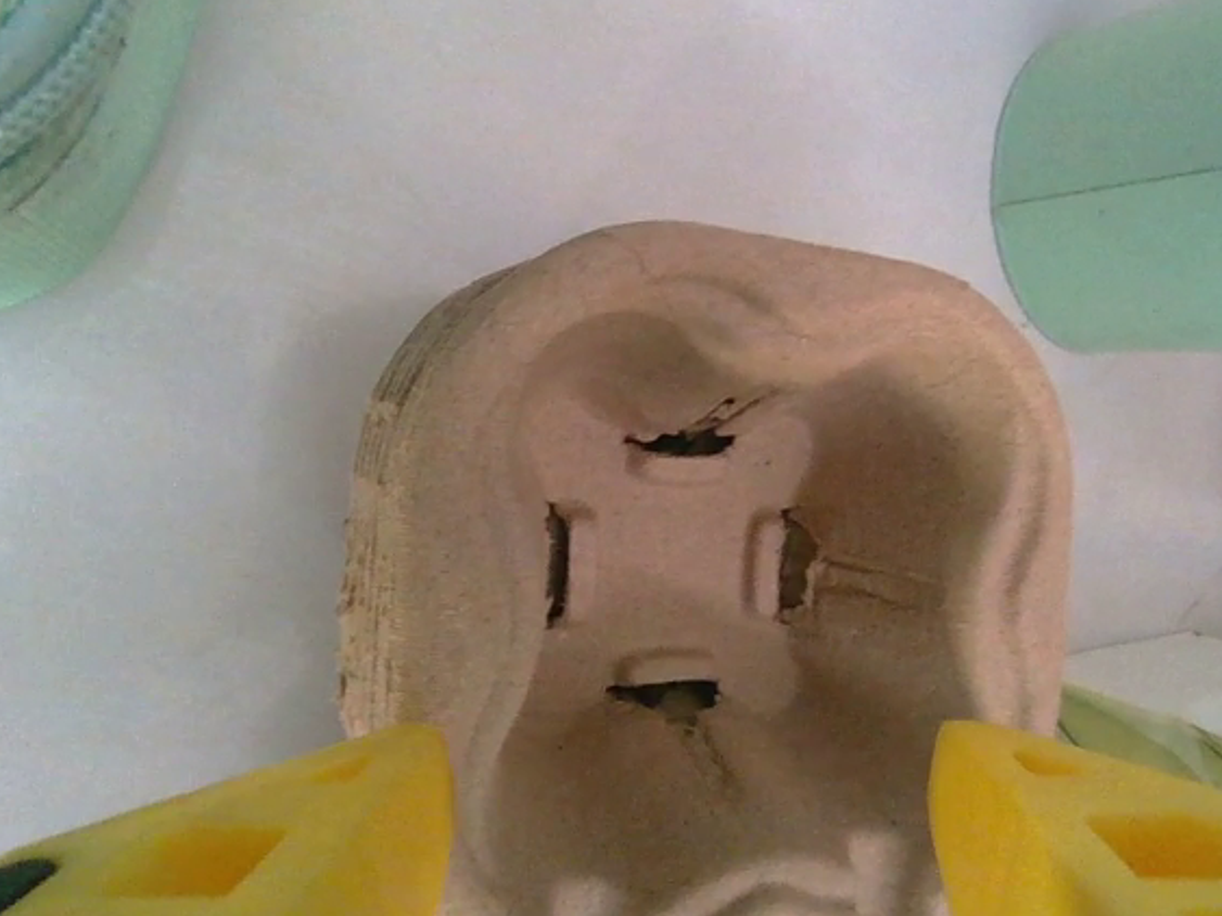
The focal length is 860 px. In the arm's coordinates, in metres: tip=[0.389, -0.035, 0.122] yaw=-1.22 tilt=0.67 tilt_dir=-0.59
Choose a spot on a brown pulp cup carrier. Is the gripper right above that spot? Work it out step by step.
Brown pulp cup carrier: pixel (710, 500)
Spot straight below the gripper: (426, 589)
Gap right in the picture ≈ 0.046 m
Gap up in the picture ≈ 0.019 m
Picture right, in the arm's axes = (cos(yaw), sin(yaw)) = (cos(-1.22), sin(-1.22)) = (0.344, -0.939)
Picture up, in the arm's axes = (-sin(yaw), cos(yaw)) = (0.939, 0.344)
Move = gap right × picture right + gap up × picture up = 0.046 × (0.344, -0.939) + 0.019 × (0.939, 0.344) = (0.034, -0.037) m
Target = tip + move = (0.389, -0.035) + (0.034, -0.037) = (0.423, -0.072) m
Length of the move = √(0.034² + (-0.037)²) = 0.050 m
Lined up (within 0.02 m)? 0.050 ≥ 0.02, so no
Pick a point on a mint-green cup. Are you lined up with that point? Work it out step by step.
Mint-green cup: pixel (1184, 148)
Spot straight below the gripper: (426, 589)
Gap right in the picture ≈ 0.174 m
Gap up in the picture ≈ 0.099 m
Picture right, in the arm's axes = (cos(yaw), sin(yaw)) = (cos(-1.22), sin(-1.22)) = (0.344, -0.939)
Picture up, in the arm's axes = (-sin(yaw), cos(yaw)) = (0.939, 0.344)
Move = gap right × picture right + gap up × picture up = 0.174 × (0.344, -0.939) + 0.099 × (0.939, 0.344) = (0.153, -0.129) m
Target = tip + move = (0.389, -0.035) + (0.153, -0.129) = (0.542, -0.164) m
Length of the move = √(0.153² + (-0.129)²) = 0.200 m
Lined up (within 0.02 m)? 0.200 ≥ 0.02, so no
